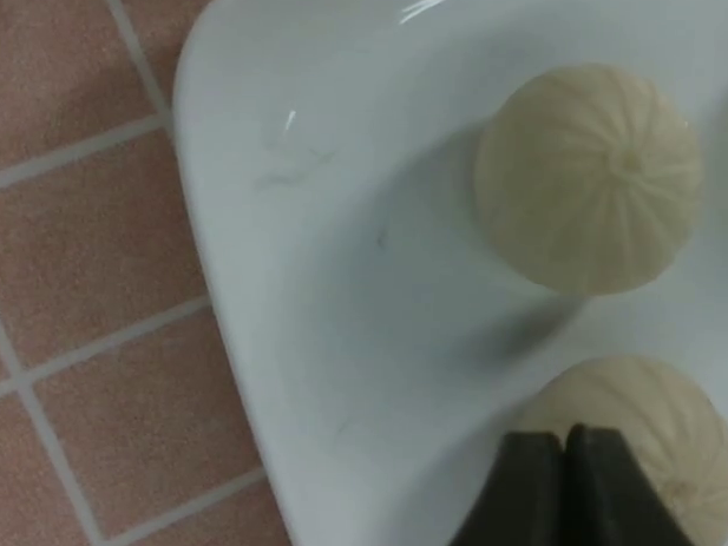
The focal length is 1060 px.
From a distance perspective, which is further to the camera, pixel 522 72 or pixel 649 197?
pixel 522 72

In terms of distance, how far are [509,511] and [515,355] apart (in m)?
0.150

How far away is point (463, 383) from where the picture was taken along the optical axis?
0.241m

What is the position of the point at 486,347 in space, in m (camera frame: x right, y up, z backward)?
(0.028, -0.017, -0.242)

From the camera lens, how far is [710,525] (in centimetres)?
21.5

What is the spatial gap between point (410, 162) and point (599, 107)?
0.157ft

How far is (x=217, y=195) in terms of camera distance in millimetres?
223

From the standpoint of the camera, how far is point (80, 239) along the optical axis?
0.780ft

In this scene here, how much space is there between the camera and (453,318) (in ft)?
0.793

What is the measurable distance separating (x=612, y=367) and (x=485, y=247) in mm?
40

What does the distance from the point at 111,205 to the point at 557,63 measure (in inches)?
4.16

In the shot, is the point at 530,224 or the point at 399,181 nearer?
the point at 530,224

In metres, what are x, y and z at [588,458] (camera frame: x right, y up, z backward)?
(0.022, -0.019, -0.105)

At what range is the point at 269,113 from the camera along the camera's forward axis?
0.754 feet

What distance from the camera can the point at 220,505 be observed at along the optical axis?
0.241 meters

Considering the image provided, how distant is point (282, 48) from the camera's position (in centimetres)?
22.9

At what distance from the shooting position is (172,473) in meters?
0.239

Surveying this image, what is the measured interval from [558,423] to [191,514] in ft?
0.267

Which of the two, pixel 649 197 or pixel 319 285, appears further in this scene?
pixel 319 285

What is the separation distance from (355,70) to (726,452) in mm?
116

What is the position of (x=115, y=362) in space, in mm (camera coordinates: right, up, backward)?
(-52, -19, -238)
